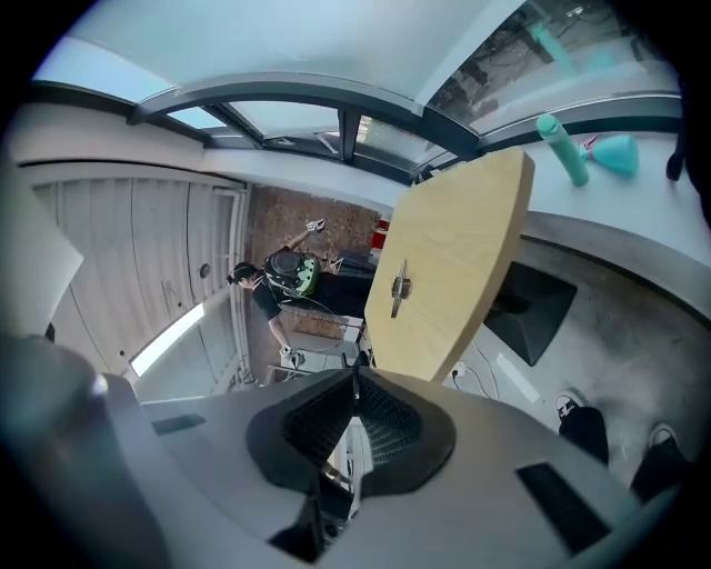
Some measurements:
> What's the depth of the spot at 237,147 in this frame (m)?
1.240 m.
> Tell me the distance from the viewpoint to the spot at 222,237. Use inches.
99.1 in.
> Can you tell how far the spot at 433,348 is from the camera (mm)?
301 mm.
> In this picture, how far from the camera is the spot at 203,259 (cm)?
215.9 cm.
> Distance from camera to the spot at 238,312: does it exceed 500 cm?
No.
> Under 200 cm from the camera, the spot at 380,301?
Yes.
